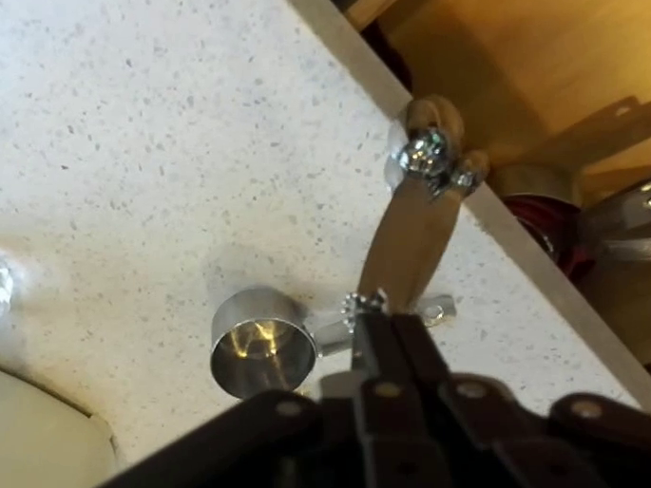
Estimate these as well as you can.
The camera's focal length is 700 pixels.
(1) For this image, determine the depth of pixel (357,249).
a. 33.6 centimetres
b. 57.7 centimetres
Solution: a
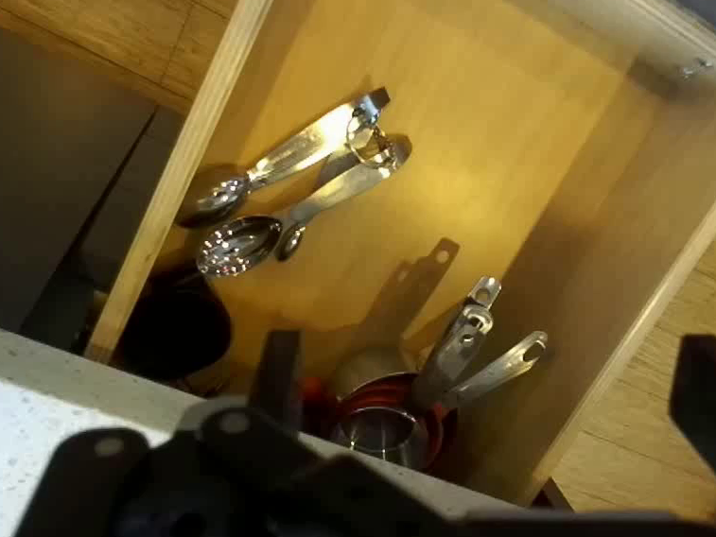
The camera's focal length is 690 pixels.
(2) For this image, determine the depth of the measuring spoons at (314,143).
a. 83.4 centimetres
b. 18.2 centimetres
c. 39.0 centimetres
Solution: c
